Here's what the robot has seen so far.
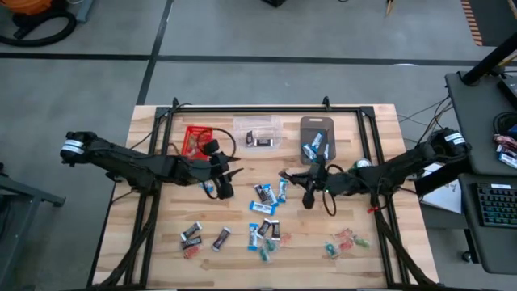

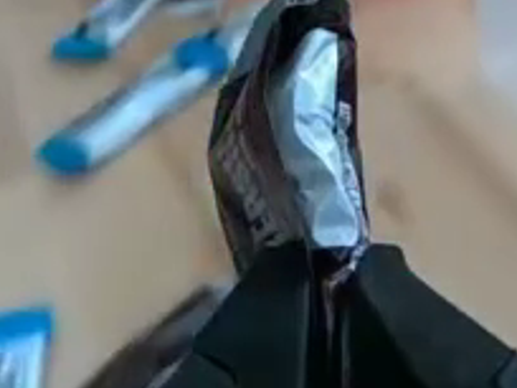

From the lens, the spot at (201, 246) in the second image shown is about 12.6 inches away.
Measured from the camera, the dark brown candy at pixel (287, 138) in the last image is 4.4 inches away.
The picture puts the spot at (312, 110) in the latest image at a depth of 4.4 inches.
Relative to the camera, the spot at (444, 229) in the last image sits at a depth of 12.3 inches.
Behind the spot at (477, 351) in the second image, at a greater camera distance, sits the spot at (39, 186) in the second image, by 11.0 inches.
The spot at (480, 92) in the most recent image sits 14.5 inches from the camera.
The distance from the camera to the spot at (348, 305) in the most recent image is 3.7 inches.
